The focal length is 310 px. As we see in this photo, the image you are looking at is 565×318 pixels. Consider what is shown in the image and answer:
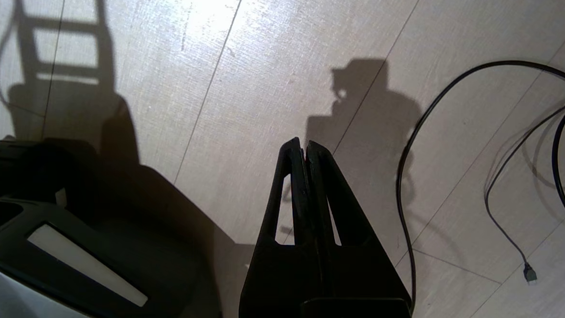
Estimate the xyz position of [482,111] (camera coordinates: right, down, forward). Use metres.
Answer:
(0.282, -0.067, 0.438)

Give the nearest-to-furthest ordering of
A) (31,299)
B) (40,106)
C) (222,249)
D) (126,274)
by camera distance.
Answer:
(31,299)
(126,274)
(40,106)
(222,249)

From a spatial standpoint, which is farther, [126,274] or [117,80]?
[117,80]

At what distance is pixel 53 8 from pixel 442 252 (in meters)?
0.681

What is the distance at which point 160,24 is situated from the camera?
0.390 meters

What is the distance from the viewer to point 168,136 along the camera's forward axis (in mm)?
448

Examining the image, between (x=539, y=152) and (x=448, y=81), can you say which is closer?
(x=448, y=81)

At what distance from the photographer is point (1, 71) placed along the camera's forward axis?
409 mm

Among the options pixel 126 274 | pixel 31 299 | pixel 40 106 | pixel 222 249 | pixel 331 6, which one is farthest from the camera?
pixel 222 249

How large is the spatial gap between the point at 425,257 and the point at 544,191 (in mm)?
211

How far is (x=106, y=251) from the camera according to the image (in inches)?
11.82

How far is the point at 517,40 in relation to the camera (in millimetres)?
401

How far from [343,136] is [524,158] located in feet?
0.922

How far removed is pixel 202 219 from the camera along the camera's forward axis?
50.2cm

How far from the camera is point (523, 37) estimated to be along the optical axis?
39.9 cm

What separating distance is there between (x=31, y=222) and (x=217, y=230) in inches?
10.97

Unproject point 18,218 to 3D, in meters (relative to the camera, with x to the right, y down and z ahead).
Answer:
(-0.226, 0.051, 0.262)

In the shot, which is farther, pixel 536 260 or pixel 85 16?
pixel 536 260

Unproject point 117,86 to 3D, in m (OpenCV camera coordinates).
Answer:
(-0.225, -0.098, 0.420)

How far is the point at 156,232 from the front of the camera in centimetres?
47.8

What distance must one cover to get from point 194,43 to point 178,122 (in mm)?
112

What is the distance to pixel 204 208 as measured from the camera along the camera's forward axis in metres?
0.495

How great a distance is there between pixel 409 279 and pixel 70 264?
1.721ft
